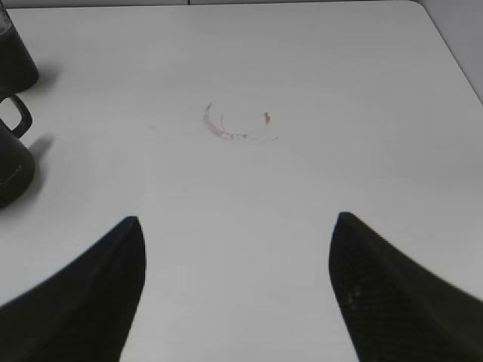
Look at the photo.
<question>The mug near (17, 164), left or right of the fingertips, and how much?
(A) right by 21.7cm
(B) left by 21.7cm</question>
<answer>B</answer>
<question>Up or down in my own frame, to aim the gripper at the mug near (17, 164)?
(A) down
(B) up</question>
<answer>A</answer>
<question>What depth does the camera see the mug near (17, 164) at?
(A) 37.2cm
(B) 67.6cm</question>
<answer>A</answer>
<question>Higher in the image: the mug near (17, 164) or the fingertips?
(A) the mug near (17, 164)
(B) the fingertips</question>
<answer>A</answer>
